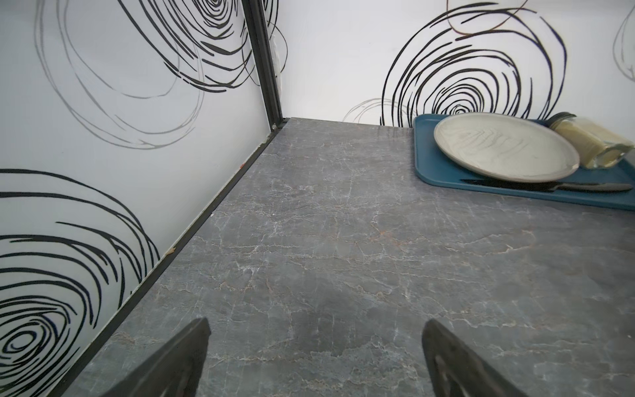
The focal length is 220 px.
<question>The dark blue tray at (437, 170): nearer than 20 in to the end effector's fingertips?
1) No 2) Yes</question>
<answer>2</answer>
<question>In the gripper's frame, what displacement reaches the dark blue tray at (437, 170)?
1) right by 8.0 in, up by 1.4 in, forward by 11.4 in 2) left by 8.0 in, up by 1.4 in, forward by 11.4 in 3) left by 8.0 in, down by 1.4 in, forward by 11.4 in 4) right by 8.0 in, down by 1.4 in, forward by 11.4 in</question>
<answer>4</answer>
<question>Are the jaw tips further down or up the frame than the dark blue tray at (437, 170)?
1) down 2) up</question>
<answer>1</answer>
